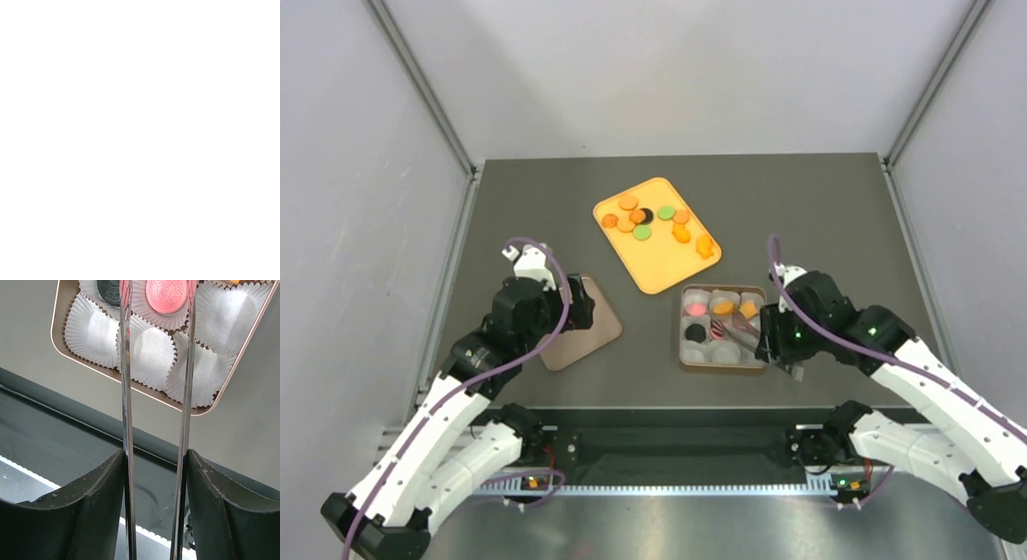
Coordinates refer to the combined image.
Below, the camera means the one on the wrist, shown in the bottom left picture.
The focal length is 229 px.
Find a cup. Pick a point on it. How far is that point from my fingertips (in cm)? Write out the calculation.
Where the fingertips would meet: pixel (155, 453), depth ≈ 14.9 cm
Cup: pixel (176, 322), depth ≈ 22.6 cm
Ahead = object depth − fingertip depth = 22.6 − 14.9 = 7.7 cm
Right of the fingertips ≈ 1.9 cm
Down from the fingertips ≈ -11.9 cm
Straight-line distance = √(ahead² + right² + down²) = √(7.7² + 1.9² + (-11.9)²) = 14.3 cm
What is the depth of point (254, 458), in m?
0.277
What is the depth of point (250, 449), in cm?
27.4
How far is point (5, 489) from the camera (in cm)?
42.4
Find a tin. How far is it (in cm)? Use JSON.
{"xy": [54, 335], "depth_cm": 23.6}
